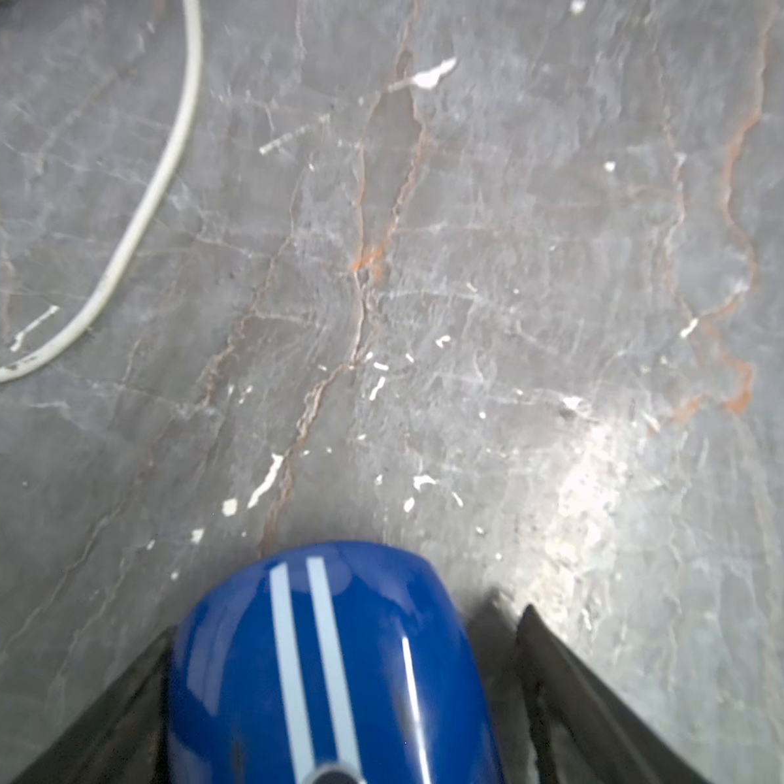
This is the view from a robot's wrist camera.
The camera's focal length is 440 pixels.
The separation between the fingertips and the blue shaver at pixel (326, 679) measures 28 millimeters.
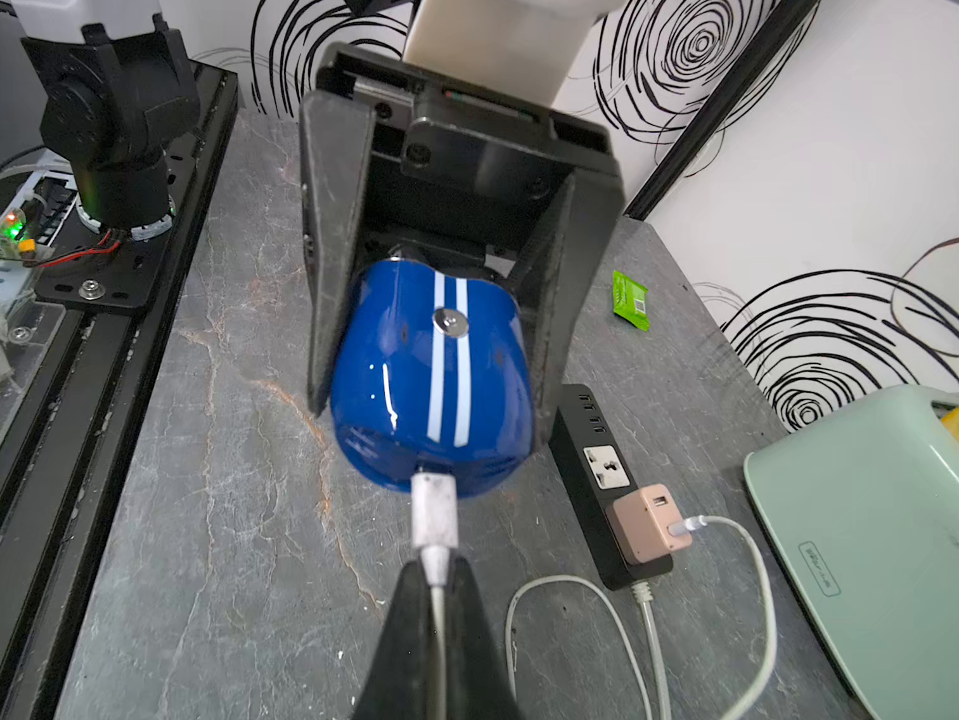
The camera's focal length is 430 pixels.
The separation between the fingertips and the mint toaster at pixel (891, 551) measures 429 millimeters.
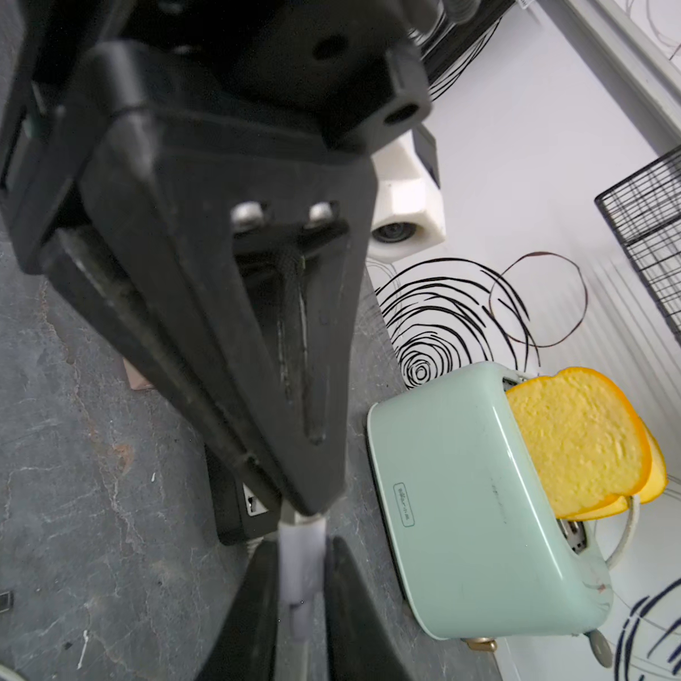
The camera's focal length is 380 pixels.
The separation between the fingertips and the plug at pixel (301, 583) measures 9 millimeters.
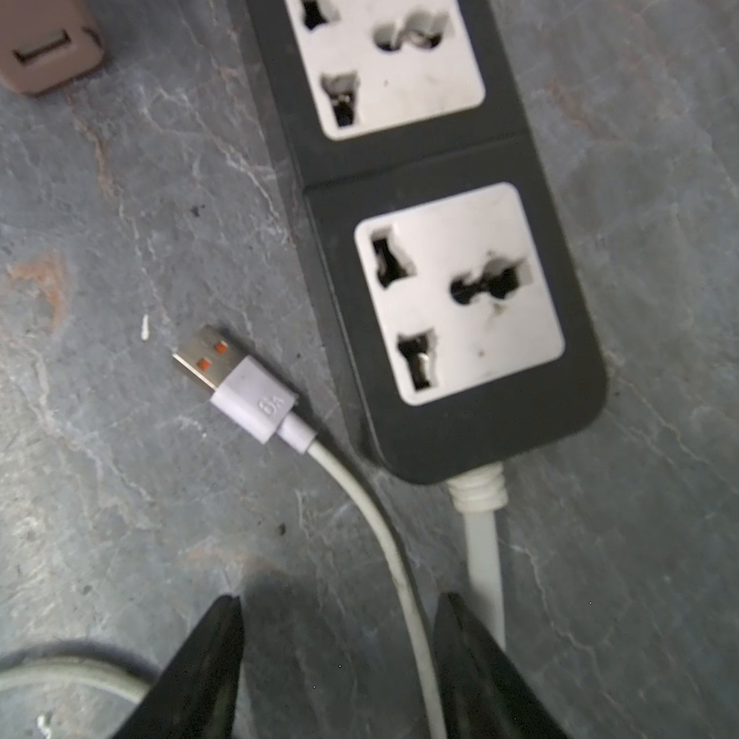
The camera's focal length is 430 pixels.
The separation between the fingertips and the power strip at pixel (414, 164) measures 90 millimeters.
